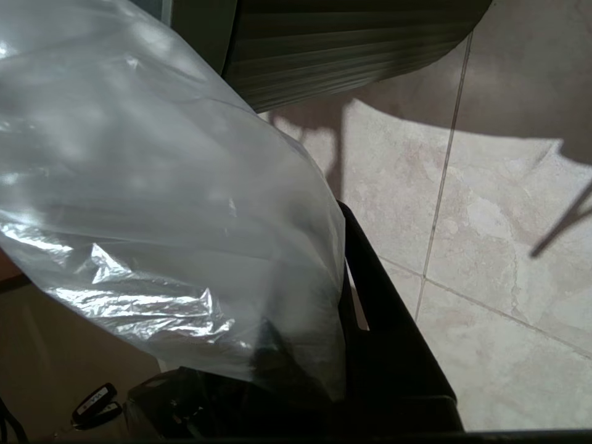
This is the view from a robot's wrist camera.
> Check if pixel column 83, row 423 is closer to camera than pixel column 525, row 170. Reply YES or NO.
NO
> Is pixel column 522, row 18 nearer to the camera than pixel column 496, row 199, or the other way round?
pixel column 522, row 18
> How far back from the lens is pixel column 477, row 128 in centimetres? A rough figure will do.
about 34 centimeters
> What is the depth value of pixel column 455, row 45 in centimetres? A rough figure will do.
about 32 centimeters
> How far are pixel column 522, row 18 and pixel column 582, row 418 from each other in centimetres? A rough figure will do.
about 33 centimeters
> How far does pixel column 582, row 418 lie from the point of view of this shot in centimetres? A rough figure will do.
about 35 centimeters
